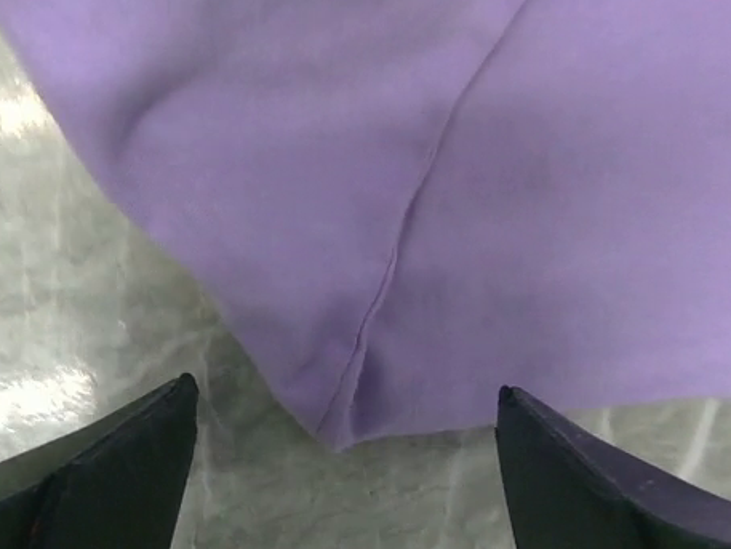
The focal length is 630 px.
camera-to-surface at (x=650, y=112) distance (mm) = 172
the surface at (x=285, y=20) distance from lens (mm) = 148
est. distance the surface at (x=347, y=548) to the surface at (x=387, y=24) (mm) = 140
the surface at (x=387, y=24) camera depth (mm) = 153
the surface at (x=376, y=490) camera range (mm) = 173
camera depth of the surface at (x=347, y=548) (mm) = 174
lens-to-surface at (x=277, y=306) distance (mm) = 156
